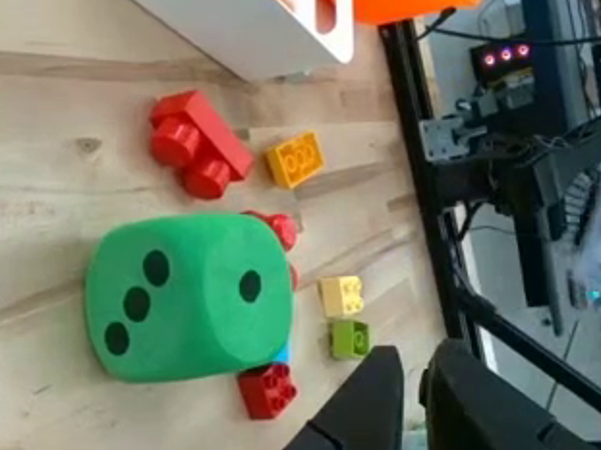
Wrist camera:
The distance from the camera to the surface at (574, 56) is 118 centimeters.
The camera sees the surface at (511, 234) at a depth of 117 centimeters.
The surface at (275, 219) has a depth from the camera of 43 centimeters.
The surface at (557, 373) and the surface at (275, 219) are 46 centimeters apart.
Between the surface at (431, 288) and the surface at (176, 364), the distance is 50 centimeters.
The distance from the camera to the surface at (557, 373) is 71 centimeters.
